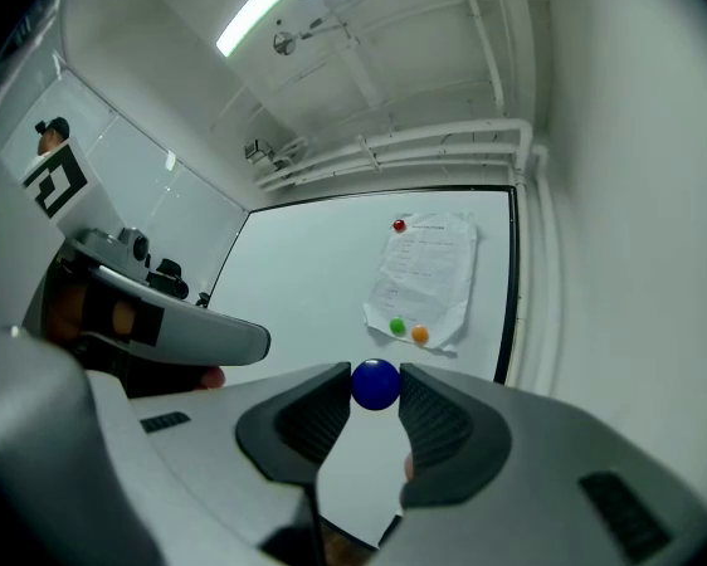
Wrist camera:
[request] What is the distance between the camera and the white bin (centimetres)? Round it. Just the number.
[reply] No white bin visible.
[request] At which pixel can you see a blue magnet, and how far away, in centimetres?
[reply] [376, 384], 11 centimetres
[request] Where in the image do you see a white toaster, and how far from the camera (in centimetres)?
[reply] No white toaster visible.
